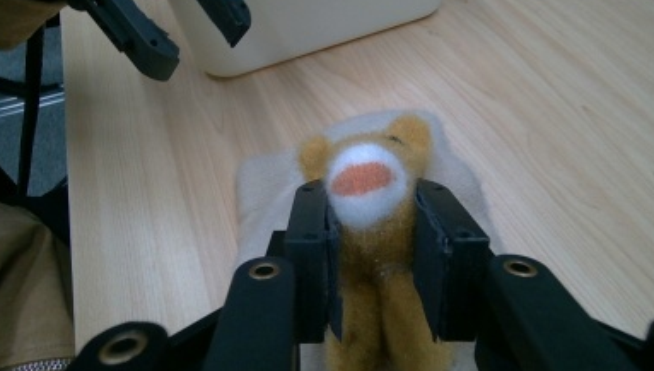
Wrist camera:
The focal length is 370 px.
depth of the toy at (x=378, y=260)
a) 7.9 cm
b) 3.8 cm
c) 5.5 cm
Answer: a
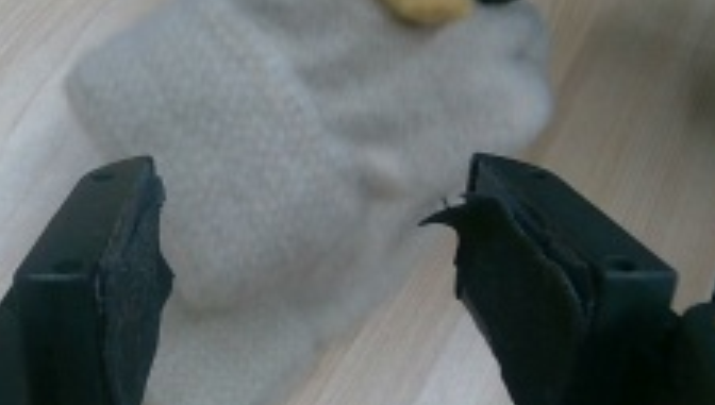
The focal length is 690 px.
depth of the point at (x=598, y=46)
a) 60.8 cm
b) 33.8 cm
c) 18.7 cm
d) 10.4 cm
Answer: b
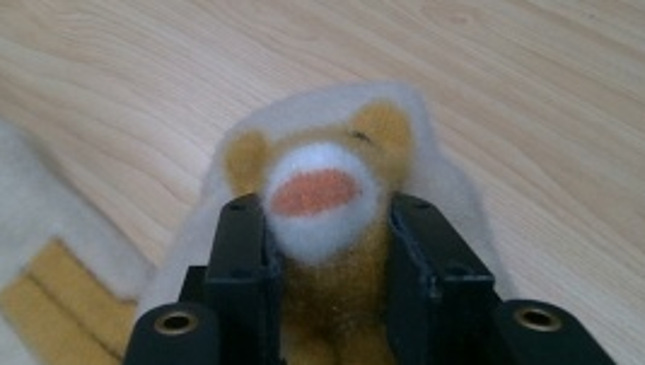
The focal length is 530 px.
depth of the point at (x=298, y=71)
a) 29.3 cm
b) 20.4 cm
c) 14.2 cm
d) 42.0 cm
Answer: a
